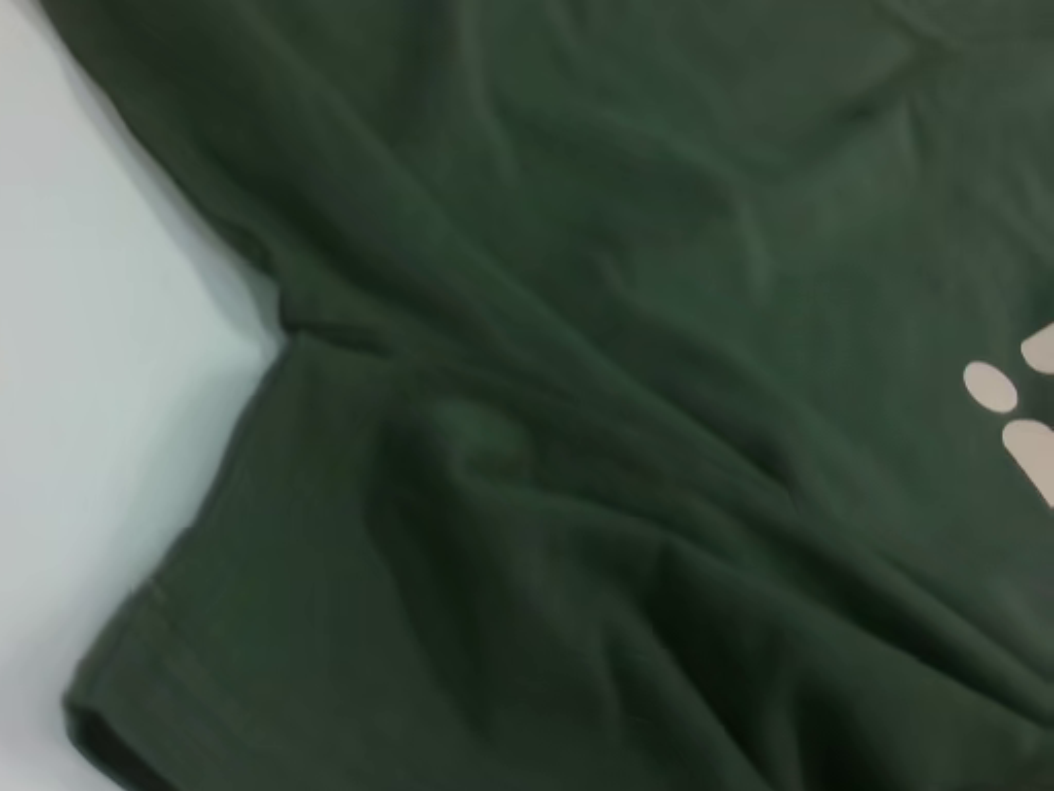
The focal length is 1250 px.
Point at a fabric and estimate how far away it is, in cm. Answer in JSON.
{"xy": [593, 633], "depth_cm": 22.6}
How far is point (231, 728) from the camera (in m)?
0.204
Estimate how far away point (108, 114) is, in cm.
26.3
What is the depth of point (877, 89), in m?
0.325
